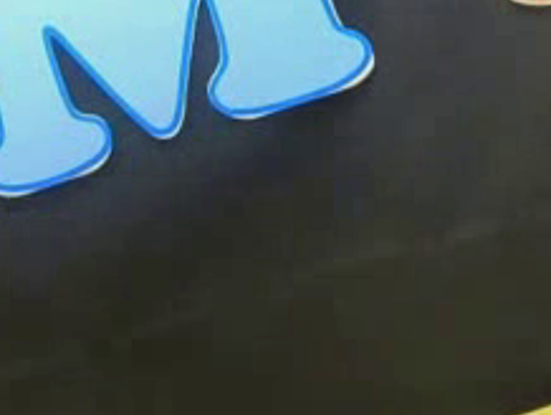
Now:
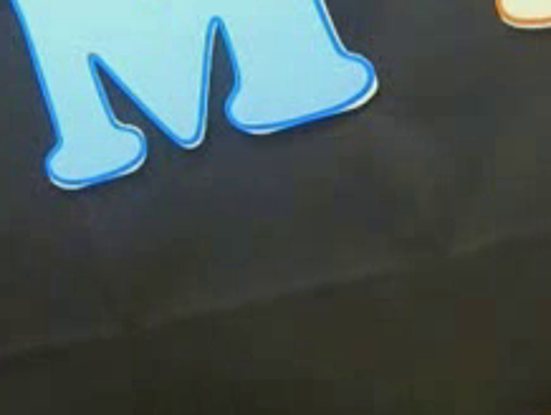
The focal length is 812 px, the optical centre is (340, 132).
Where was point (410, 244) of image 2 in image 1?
[406, 227]
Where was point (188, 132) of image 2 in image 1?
[163, 115]
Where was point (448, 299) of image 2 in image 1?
[444, 285]
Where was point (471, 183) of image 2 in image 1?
[469, 164]
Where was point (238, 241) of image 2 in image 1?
[225, 224]
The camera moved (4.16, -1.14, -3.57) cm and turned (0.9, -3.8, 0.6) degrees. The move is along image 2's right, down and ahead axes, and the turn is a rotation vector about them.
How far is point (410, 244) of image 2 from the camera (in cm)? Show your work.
Same point in image 1: (406, 227)
Lens distortion: too large to triangulate
Depth by eye: about 74.0 cm
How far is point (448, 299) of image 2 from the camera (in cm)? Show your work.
Same point in image 1: (444, 285)
Lens distortion: too large to triangulate
Depth by eye: about 74.4 cm
